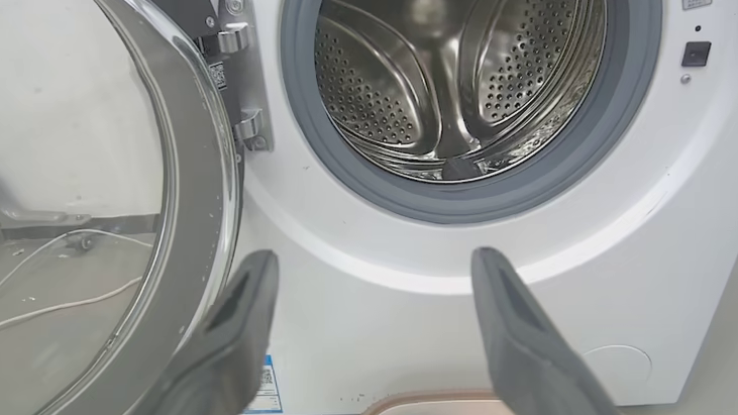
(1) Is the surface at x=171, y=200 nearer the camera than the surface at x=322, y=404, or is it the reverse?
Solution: surface at x=171, y=200
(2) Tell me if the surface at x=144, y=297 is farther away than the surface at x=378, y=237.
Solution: no
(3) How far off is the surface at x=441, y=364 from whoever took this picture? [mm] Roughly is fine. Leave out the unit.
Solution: 602
